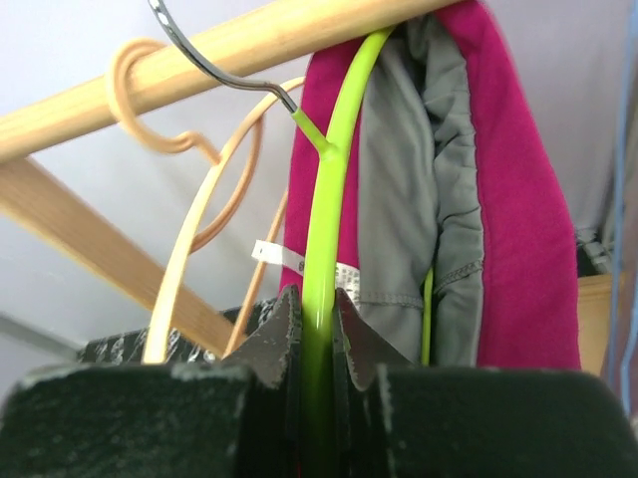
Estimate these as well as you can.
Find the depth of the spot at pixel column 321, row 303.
11.9 cm.
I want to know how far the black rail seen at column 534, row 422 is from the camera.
I'd need a view that shows the black rail, and this one doesn't.
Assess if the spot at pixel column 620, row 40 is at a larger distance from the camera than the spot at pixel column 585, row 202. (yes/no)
No.
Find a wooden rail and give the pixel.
column 249, row 40
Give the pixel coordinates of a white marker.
I don't see a white marker.
